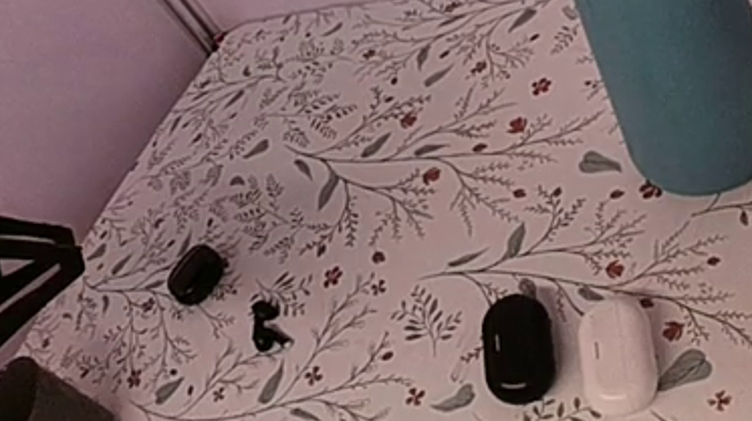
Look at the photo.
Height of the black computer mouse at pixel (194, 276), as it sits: 2.2 cm
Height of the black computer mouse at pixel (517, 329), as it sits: 2.4 cm
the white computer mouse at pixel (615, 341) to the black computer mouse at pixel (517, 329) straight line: 5.8 cm
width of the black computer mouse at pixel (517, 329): 3.6 cm
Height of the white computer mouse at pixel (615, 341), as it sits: 2.4 cm
